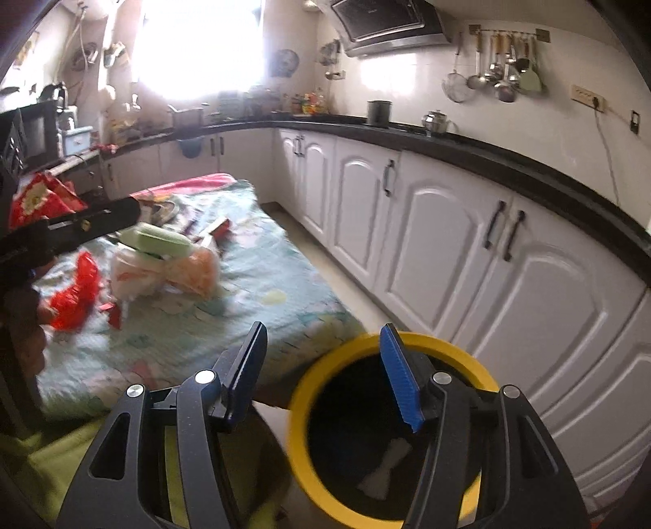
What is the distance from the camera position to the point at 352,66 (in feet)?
4.726

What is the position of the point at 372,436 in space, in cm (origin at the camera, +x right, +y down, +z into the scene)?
(8.8, 30.3, 36.5)

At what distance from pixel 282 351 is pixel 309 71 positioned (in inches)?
97.69

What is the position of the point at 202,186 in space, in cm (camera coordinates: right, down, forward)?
(-39.9, -26.5, 72.0)

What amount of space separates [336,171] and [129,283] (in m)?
0.977

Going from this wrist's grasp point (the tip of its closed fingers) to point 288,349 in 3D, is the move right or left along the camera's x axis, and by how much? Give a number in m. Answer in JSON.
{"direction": "left", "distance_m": 0.039}

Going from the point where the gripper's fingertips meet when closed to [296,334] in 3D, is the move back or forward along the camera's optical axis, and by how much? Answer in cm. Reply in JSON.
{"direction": "forward", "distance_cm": 14.4}

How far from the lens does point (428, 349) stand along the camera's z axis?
1.038 ft

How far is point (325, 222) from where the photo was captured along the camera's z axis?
1273 millimetres

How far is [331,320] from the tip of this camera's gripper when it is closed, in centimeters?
17.3

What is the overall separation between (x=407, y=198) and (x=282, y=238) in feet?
1.599

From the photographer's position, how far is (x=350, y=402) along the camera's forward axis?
0.358m

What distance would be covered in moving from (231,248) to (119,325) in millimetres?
229

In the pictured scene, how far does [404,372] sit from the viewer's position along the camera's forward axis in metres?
0.084

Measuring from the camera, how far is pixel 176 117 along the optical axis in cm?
126.0

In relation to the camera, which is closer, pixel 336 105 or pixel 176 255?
pixel 176 255

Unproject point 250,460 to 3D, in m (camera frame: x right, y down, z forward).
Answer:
(-0.093, 0.248, 0.239)

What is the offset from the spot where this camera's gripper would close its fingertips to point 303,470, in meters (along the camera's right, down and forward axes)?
(-0.020, 0.158, 0.050)

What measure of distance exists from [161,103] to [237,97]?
672 millimetres

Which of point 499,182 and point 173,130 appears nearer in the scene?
point 499,182

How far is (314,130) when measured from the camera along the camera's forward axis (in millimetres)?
1108

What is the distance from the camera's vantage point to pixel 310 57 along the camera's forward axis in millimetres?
1729

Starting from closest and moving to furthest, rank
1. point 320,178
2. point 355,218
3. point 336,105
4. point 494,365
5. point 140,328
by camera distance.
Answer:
point 140,328
point 494,365
point 355,218
point 320,178
point 336,105

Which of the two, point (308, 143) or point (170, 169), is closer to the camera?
point (308, 143)

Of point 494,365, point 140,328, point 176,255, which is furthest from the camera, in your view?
point 494,365

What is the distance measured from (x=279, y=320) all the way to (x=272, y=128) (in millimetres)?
1694

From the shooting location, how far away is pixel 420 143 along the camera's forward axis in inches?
23.93
